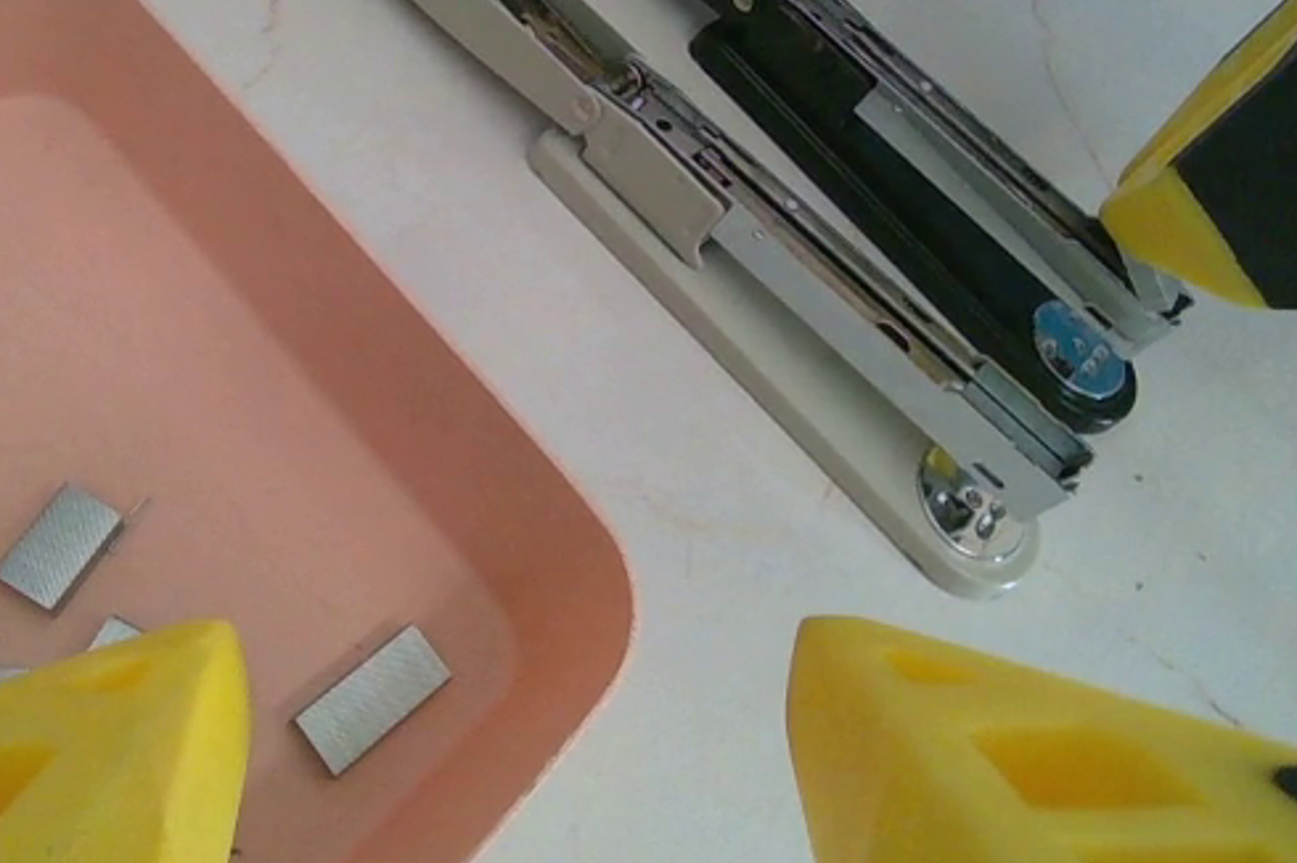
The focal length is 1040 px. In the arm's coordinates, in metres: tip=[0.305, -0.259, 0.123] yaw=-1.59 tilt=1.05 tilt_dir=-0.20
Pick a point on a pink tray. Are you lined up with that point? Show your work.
Pink tray: pixel (448, 419)
Where the gripper would land, going straight down: (341, 803)
Offset right in the picture ≈ 0.010 m
Offset up in the picture ≈ 0.060 m
Picture right, in the arm's axes = (cos(yaw), sin(yaw)) = (cos(-1.59), sin(-1.59)) = (-0.019, -1.000)
Picture up, in the arm's axes = (-sin(yaw), cos(yaw)) = (1.000, -0.019)
Move = offset right × picture right + offset up × picture up = 0.010 × (-0.019, -1.000) + 0.060 × (1.000, -0.019) = (0.060, -0.011) m
Target = tip + move = (0.305, -0.259) + (0.060, -0.011) = (0.365, -0.270) m
Distance to move = √(0.060² + (-0.011)²) = 0.061 m
Lined up (within 0.02 m)? 0.061 ≥ 0.02, so no
